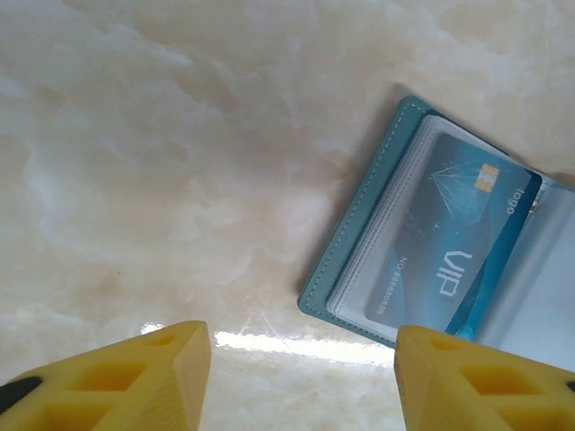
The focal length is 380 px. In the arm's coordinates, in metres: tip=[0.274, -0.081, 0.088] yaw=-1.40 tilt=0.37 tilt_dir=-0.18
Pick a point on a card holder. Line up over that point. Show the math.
Card holder: at (356, 211)
Going straight down, the gripper lands at: (280, 262)
Gap right in the image ≈ 0.032 m
Gap up in the image ≈ 0.024 m
Image right, in the arm's axes = (cos(yaw), sin(yaw)) = (cos(-1.40), sin(-1.40)) = (0.170, -0.985)
Image up, in the arm's axes = (-sin(yaw), cos(yaw)) = (0.985, 0.170)
Move = gap right · image right + gap up · image up = 0.032 · (0.170, -0.985) + 0.024 · (0.985, 0.170) = (0.029, -0.027) m
Target = tip + move = (0.274, -0.081) + (0.029, -0.027) = (0.303, -0.108) m
Length of the move = √(0.029² + (-0.027)²) = 0.040 m
Lined up already (within 0.02 m)? 0.040 ≥ 0.02, so no
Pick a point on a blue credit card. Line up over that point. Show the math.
Blue credit card: at (460, 240)
Going straight down, the gripper lands at: (280, 262)
Gap right in the image ≈ 0.077 m
Gap up in the image ≈ 0.011 m
Image right, in the arm's axes = (cos(yaw), sin(yaw)) = (cos(-1.40), sin(-1.40)) = (0.170, -0.985)
Image up, in the arm's axes = (-sin(yaw), cos(yaw)) = (0.985, 0.170)
Move = gap right · image right + gap up · image up = 0.077 · (0.170, -0.985) + 0.011 · (0.985, 0.170) = (0.024, -0.074) m
Target = tip + move = (0.274, -0.081) + (0.024, -0.074) = (0.298, -0.155) m
Length of the move = √(0.024² + (-0.074)²) = 0.078 m
Lined up already (within 0.02 m)? 0.078 ≥ 0.02, so no
